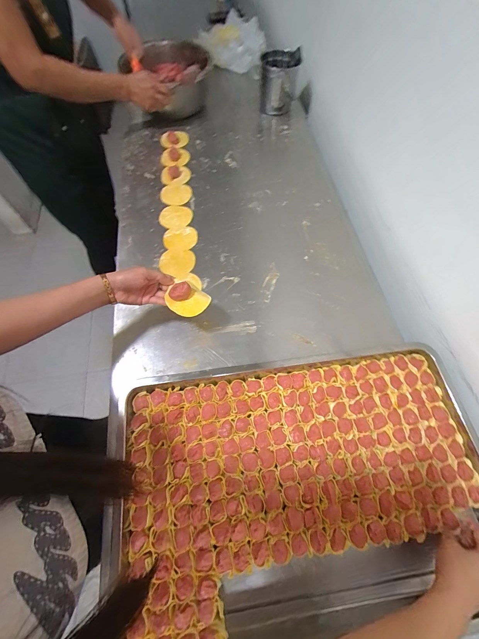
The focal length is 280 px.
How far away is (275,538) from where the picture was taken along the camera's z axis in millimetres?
408

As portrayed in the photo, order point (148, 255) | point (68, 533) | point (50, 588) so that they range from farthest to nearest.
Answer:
point (148, 255)
point (68, 533)
point (50, 588)

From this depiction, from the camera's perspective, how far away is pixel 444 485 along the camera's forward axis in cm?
43.5

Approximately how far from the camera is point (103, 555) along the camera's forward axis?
1.338ft

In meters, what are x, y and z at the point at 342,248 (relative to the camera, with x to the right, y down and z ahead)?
(0.253, -0.173, 0.676)

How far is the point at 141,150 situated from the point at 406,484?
1.013 metres

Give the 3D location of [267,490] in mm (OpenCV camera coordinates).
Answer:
(43, 269, 433)

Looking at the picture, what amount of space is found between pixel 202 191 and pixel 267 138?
0.300m

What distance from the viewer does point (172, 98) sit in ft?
2.603

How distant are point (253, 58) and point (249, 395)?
114.5 cm

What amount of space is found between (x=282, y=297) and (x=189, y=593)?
0.514 meters

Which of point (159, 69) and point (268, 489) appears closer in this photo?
point (268, 489)

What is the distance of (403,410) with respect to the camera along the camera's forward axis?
484 millimetres

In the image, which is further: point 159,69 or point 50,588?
point 159,69

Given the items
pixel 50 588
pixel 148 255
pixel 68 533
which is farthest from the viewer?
pixel 148 255

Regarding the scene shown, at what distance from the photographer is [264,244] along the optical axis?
0.682 metres

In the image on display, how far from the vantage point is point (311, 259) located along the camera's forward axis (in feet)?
2.195

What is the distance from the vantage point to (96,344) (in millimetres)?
1302

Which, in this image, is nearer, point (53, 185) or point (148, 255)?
point (148, 255)

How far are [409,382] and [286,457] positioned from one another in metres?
0.263

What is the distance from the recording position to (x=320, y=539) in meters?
0.405

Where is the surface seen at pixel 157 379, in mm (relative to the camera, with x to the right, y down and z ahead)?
(-146, 106, 492)

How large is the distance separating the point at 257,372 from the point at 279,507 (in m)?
0.213
